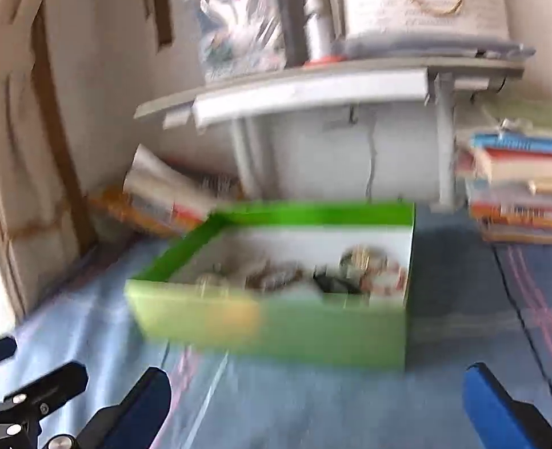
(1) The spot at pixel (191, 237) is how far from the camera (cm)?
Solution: 44.8 cm
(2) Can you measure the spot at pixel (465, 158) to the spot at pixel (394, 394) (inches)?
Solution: 13.7 in
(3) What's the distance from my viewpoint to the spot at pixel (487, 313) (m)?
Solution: 0.293 m
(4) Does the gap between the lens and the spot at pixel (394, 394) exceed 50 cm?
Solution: no
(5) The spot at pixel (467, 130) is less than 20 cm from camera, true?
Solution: no
